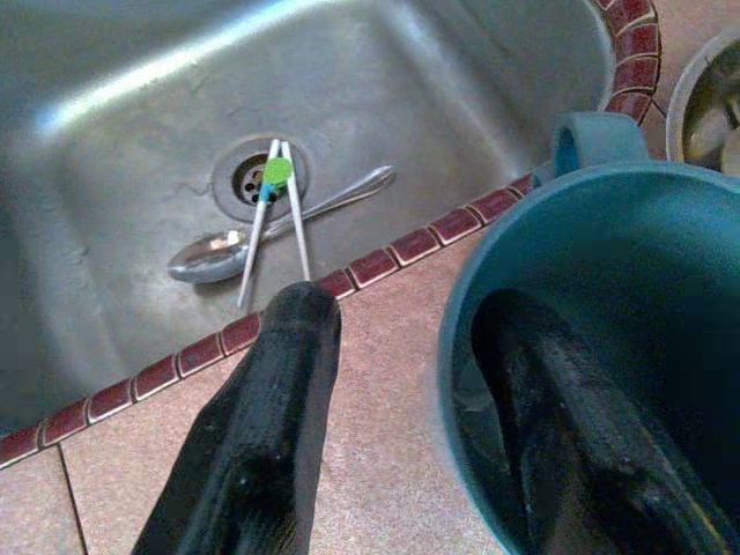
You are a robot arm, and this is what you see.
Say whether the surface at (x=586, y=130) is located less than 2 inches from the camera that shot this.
No.
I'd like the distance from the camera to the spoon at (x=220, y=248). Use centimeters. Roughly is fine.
Roughly 36 centimeters.
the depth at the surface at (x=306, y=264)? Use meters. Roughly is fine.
Roughly 0.36 meters.
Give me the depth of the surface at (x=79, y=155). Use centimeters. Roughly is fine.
Roughly 39 centimeters.
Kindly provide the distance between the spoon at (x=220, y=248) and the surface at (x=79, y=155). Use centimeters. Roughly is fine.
Roughly 16 centimeters.
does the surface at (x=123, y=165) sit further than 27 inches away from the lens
No.
